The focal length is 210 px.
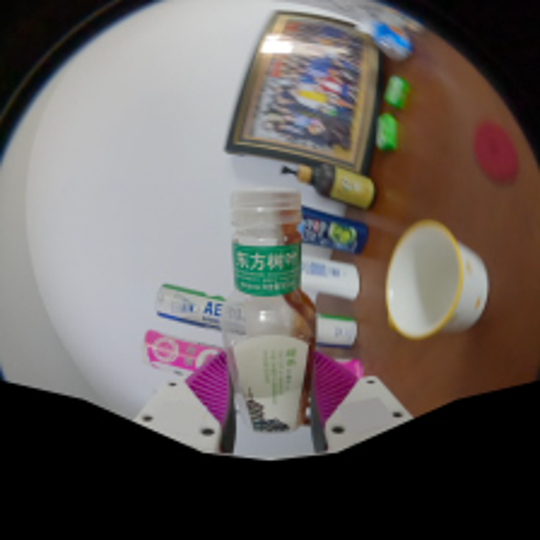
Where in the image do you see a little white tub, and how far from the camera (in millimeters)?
(338,283), 407 millimeters

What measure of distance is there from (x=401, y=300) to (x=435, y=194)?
0.174 metres

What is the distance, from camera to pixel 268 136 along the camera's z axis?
16.61 inches

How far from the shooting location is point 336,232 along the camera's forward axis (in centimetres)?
39.9

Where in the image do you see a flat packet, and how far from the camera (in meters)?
[189,307], 0.343 meters

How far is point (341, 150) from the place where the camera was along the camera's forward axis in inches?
16.39

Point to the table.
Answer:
(109, 194)

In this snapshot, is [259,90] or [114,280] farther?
[114,280]

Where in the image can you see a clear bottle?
(266,326)

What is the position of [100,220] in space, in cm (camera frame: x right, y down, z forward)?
(-61.3, -17.2, 54.5)

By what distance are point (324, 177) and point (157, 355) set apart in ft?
1.415

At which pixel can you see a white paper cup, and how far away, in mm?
(435, 278), 163 mm

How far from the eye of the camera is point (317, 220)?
1.280ft

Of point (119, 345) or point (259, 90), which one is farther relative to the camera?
point (119, 345)

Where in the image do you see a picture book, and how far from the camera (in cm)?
(314,102), 37.0 cm

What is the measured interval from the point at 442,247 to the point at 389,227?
21.4 centimetres

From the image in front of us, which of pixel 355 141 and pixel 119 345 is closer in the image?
pixel 355 141

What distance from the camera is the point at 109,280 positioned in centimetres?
65.0

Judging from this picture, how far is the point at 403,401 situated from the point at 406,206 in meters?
0.302

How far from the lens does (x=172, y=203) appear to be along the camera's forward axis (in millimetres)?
543

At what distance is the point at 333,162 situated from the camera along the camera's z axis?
424 millimetres

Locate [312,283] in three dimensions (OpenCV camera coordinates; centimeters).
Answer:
(7.9, 2.8, 40.5)

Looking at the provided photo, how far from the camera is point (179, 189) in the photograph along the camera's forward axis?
526 mm
